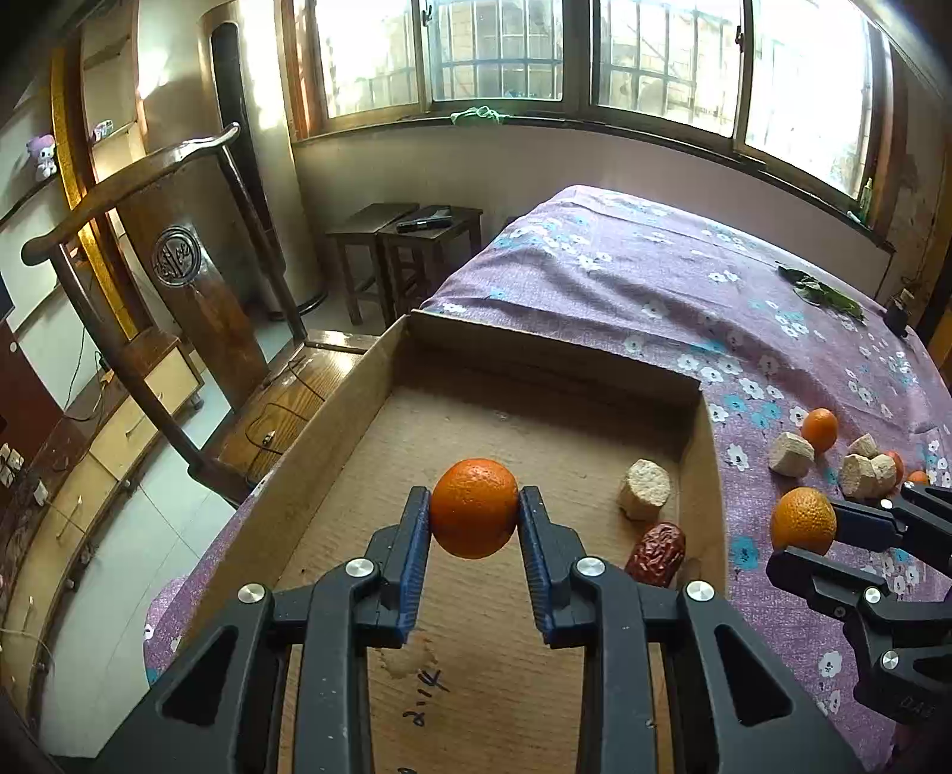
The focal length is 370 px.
1. A curtain drawn sideways across the camera's view hides the beige cylinder chunk sooner than the orange mandarin @ (473, 508). Was it drawn from the left or right?
1: left
2: right
2
2. In a 1x2 grid whose cells are indexed by increasing x, which cell contains the beige cylinder chunk, column 1 or column 0?
1: column 0
2: column 1
2
3. If the left and right halves of the photo were swapped, would the red date end up in the right half?
1: yes
2: no
2
4. Would the camera flash's light be stronger by the time it reached the beige cylinder chunk than at the orange mandarin @ (473, 508)?
1: yes
2: no
2
5. If the beige cylinder chunk gets picked up only if it is not closer to the camera than the orange mandarin @ (473, 508), does the beige cylinder chunk get picked up?
1: no
2: yes
2
